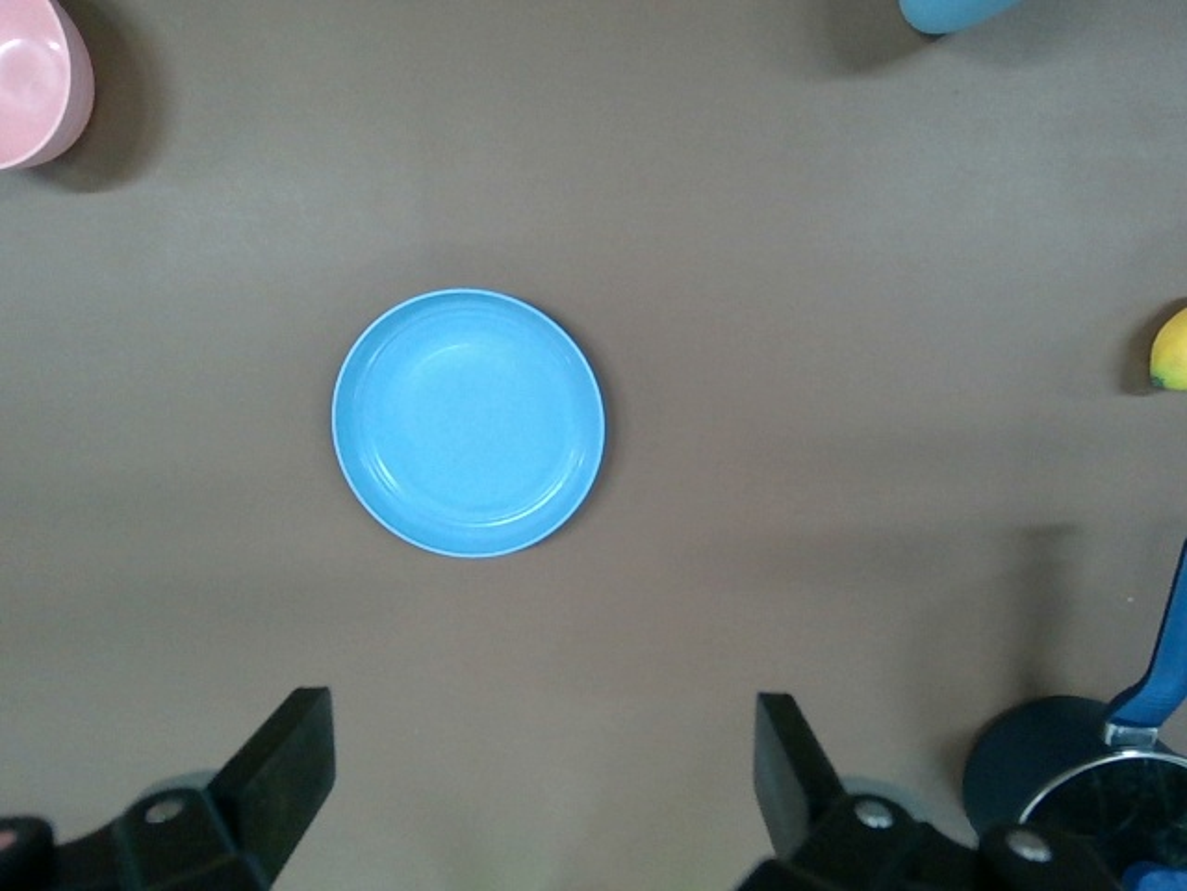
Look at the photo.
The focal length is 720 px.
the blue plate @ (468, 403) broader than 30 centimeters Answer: no
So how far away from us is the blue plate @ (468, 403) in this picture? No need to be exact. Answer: 54 centimeters
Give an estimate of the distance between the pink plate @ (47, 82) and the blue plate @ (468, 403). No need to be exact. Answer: 36 centimeters
